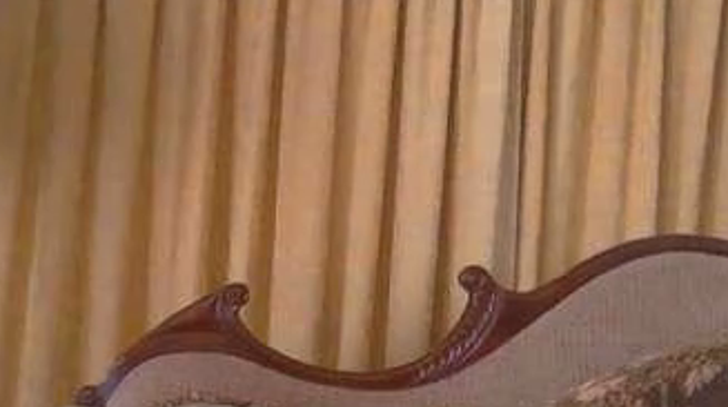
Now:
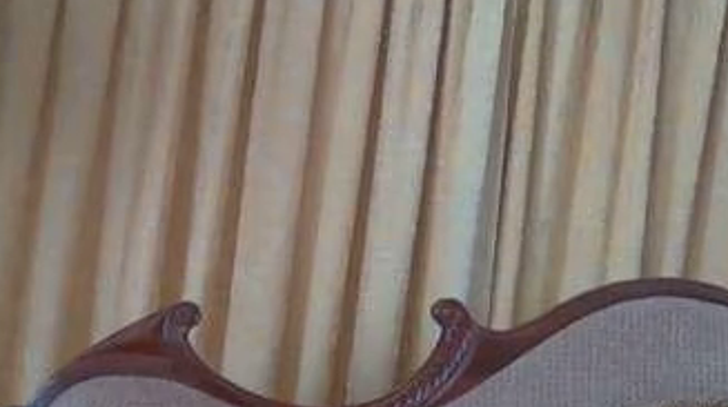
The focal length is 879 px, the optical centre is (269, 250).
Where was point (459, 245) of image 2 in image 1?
[483, 216]
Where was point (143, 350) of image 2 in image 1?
[199, 329]
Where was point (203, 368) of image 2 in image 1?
[254, 341]
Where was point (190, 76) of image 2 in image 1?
[223, 76]
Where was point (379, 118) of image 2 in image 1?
[401, 103]
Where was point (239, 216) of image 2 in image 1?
[276, 202]
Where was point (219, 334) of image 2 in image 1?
[264, 310]
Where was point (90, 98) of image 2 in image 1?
[132, 103]
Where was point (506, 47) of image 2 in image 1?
[517, 28]
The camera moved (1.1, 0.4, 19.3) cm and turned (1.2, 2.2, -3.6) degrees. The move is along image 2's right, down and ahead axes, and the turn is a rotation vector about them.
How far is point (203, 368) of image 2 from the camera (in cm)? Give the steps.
Match in image 1: (254, 341)
Lens distortion: small
With the camera's turn undone = (254, 341) rotated by (-1.2, -2.2, 3.6) degrees = (214, 358)
Shift in x = 214 − 203 = 11 px
Pixels from centre = 214 − 269 = -55 px
Depth = (focal length × move right − pixels from centre × move ahead) / shift = (879 × 1.1 − (-55) × 19.3) / 11 = (966.9 − (-1061.5)) / 11 = 2028.4 / 11 = 184.4 cm
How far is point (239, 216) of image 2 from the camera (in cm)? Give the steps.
Match in image 1: (276, 202)
Lens distortion: small
With the camera's turn undone = (276, 202) rotated by (-1.2, -2.2, 3.6) degrees = (245, 220)
Shift in x = 245 − 239 = 6 px, too small to triangulate
Depth ≈ 236.8 cm
